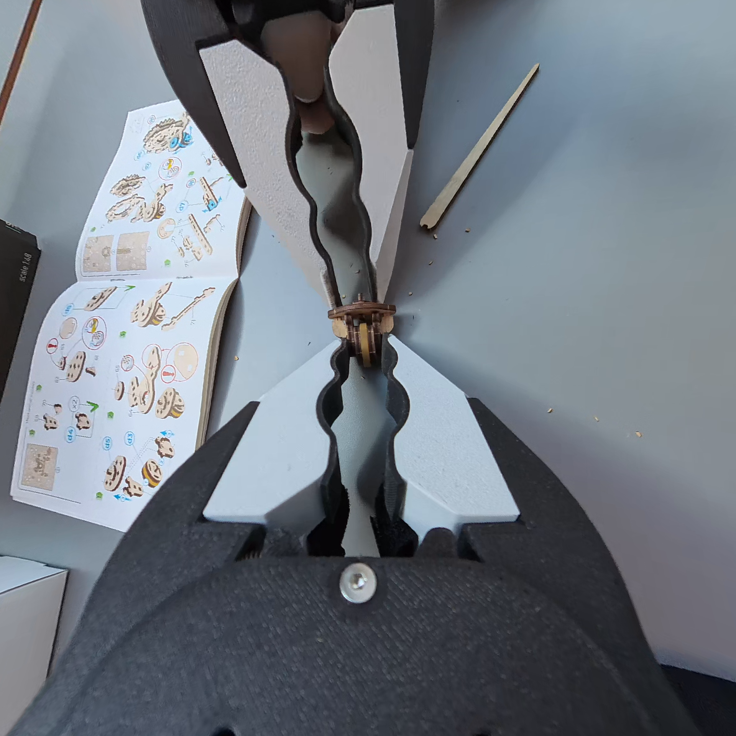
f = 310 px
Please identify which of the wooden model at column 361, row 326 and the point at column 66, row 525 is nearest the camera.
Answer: wooden model at column 361, row 326
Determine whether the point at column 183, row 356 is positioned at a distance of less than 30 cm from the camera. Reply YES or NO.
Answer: YES
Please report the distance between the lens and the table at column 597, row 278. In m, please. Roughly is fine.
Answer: 0.14
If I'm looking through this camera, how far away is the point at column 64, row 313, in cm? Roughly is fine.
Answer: 21
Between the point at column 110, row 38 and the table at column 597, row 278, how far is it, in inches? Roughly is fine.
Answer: 18
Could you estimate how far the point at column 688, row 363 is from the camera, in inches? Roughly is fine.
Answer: 5
